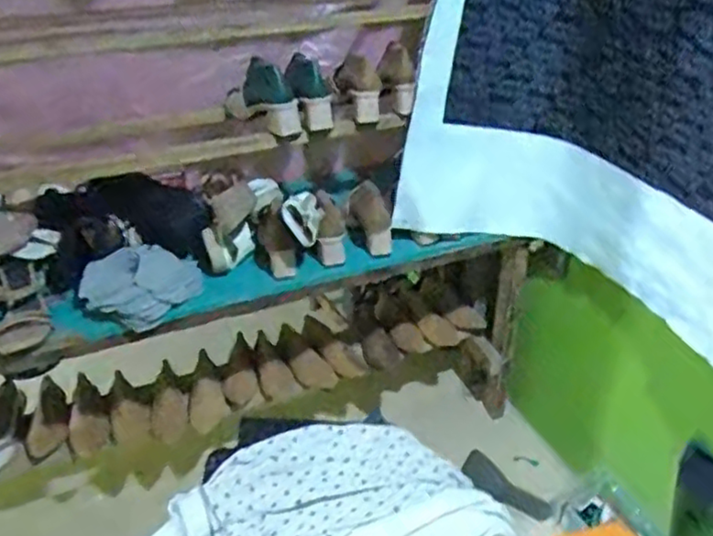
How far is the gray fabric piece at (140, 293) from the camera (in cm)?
124.0
